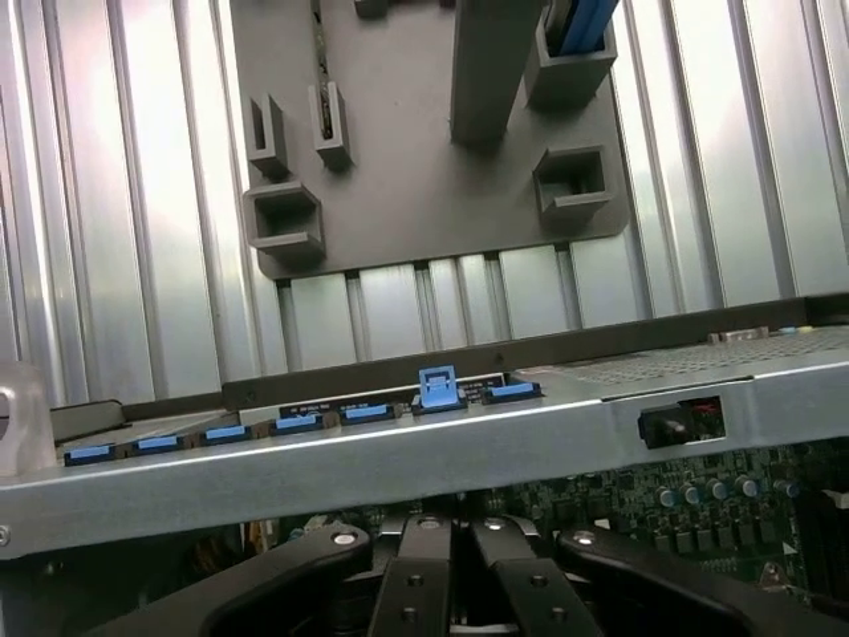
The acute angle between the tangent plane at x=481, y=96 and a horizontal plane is 86 degrees.
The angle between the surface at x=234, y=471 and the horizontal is 1 degree.
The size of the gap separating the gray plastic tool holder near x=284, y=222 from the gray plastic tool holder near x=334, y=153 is 21mm.
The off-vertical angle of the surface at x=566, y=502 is 87 degrees.
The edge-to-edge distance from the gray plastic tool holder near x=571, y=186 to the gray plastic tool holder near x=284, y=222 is 114mm.
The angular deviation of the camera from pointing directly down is 5 degrees.
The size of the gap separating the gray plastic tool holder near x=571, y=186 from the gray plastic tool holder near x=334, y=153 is 100mm.
